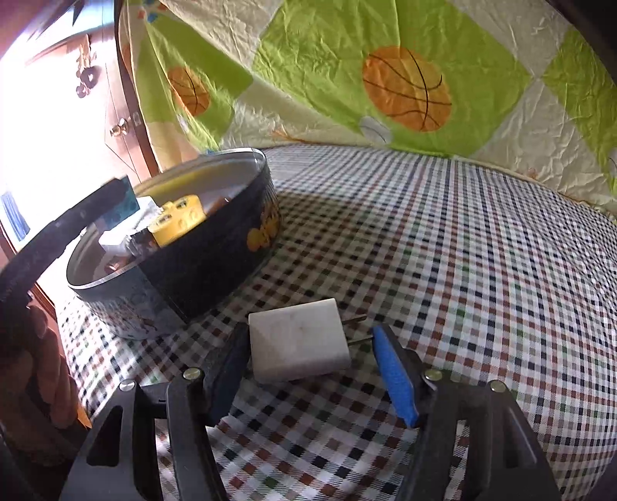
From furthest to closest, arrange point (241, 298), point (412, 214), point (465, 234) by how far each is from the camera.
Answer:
point (412, 214), point (465, 234), point (241, 298)

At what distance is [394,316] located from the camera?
5.93 inches

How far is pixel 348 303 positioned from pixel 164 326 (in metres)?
0.142

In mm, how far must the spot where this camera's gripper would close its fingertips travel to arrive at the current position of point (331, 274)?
67

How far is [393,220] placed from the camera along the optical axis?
0.760 feet

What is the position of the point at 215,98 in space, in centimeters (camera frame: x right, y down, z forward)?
(-23.0, -40.3, 43.1)

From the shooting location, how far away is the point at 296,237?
0.228 meters

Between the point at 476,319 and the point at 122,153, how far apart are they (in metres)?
1.114

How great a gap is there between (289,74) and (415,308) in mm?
458

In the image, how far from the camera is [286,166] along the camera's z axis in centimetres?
39.3

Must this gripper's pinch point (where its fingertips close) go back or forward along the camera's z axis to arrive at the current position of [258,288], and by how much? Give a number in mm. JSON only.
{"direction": "forward", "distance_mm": 57}

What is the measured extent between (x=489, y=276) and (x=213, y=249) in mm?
220

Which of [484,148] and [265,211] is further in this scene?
[484,148]

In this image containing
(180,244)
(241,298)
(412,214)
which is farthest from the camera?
(412,214)

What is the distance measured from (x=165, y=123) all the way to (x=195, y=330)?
0.707 meters

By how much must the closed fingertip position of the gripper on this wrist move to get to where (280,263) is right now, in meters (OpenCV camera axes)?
(-0.028, -0.039, 0.075)

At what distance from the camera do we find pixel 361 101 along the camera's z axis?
34.5 centimetres

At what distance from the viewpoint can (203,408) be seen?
60 mm

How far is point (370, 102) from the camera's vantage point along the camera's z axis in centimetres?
33.6

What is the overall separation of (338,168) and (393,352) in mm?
325

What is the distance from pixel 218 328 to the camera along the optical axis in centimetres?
16.0

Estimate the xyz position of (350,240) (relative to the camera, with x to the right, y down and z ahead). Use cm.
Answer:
(3.6, -2.3, 21.5)

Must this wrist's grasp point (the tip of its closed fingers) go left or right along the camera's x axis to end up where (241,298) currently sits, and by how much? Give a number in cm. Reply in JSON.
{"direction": "left", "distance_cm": 5.6}

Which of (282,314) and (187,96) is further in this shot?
(187,96)

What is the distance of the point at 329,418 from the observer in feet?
0.355

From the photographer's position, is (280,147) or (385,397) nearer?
(385,397)

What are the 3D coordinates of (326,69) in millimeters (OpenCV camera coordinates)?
(27, -350, 315)
